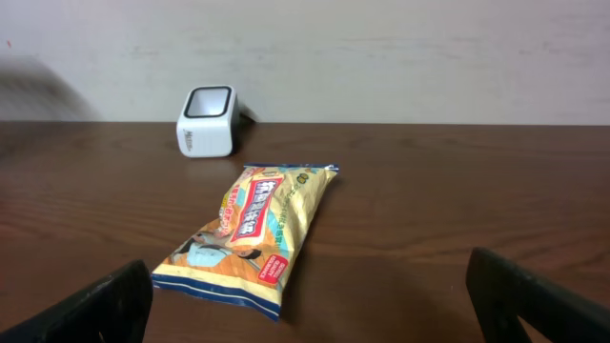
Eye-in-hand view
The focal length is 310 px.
Straight-line range from the fingertips to the snack bag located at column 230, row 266: 176 millimetres.
